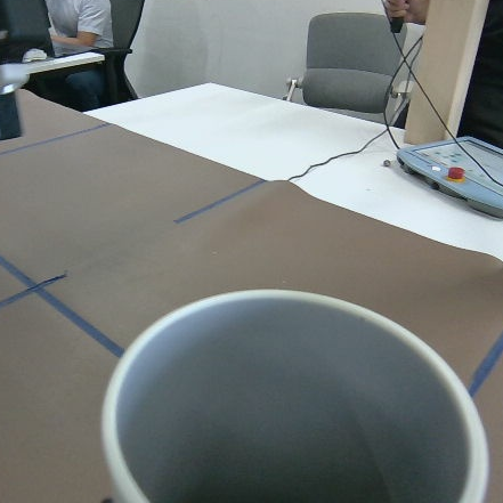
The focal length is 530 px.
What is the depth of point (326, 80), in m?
2.35
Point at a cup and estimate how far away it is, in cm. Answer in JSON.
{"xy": [257, 395], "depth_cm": 16.4}
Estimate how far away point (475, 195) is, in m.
0.95
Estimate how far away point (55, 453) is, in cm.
38.9
